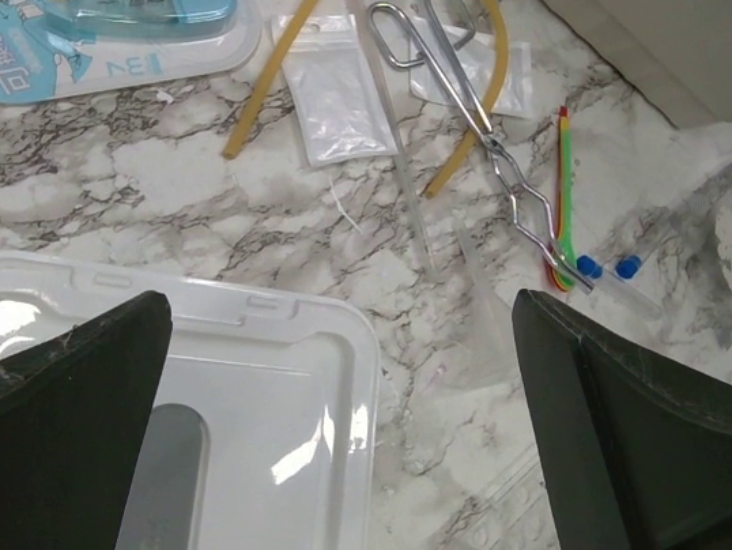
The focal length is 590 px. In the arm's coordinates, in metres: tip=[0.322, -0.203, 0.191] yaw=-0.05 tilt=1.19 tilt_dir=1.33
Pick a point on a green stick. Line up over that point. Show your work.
Green stick: at (568, 188)
Going straight down, the gripper lands at: (214, 349)
Error right in the image ≈ 0.246 m
Error up in the image ≈ 0.121 m
Image right, in the arm's axes = (cos(yaw), sin(yaw)) = (cos(-0.05), sin(-0.05)) = (0.999, -0.050)
Image up, in the arm's axes = (-sin(yaw), cos(yaw)) = (0.050, 0.999)
Move = error right · image right + error up · image up = 0.246 · (0.999, -0.050) + 0.121 · (0.050, 0.999) = (0.252, 0.109) m
New position = tip + move = (0.322, -0.203) + (0.252, 0.109) = (0.574, -0.094) m
Length of the move = √(0.252² + 0.109²) = 0.275 m
Lined up before moving (within 0.02 m)? 0.275 ≥ 0.02, so no
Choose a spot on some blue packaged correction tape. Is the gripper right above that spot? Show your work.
Blue packaged correction tape: at (83, 11)
Going straight down, the gripper lands at: (214, 349)
Error right in the image ≈ -0.078 m
Error up in the image ≈ 0.160 m
Image right, in the arm's axes = (cos(yaw), sin(yaw)) = (cos(-0.05), sin(-0.05)) = (0.999, -0.050)
Image up, in the arm's axes = (-sin(yaw), cos(yaw)) = (0.050, 0.999)
Move = error right · image right + error up · image up = -0.078 · (0.999, -0.050) + 0.160 · (0.050, 0.999) = (-0.070, 0.164) m
New position = tip + move = (0.322, -0.203) + (-0.070, 0.164) = (0.252, -0.039) m
Length of the move = √((-0.070)² + 0.164²) = 0.178 m
Lined up (within 0.02 m)? 0.178 ≥ 0.02, so no
